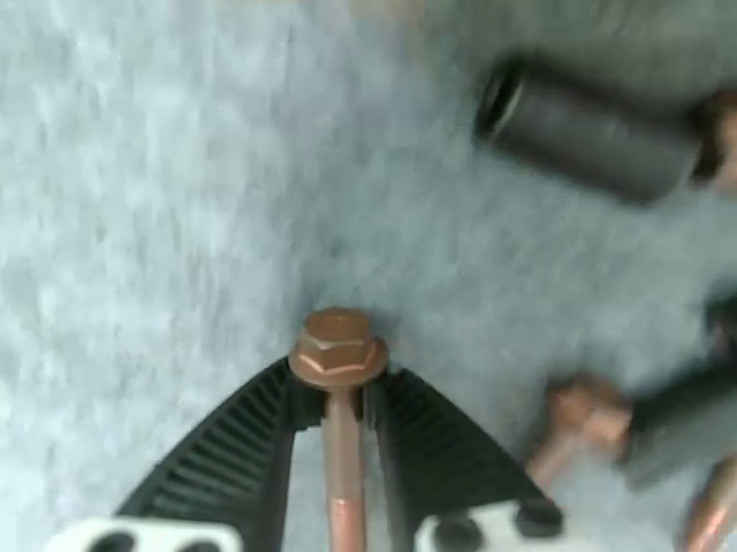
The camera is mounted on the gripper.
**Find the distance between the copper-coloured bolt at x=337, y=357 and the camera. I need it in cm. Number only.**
10.7

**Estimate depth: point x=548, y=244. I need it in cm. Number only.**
11.2

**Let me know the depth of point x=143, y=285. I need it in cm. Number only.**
11.6

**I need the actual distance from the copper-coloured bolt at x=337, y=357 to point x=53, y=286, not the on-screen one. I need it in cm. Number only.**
6.6

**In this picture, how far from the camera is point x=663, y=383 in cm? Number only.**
12.9

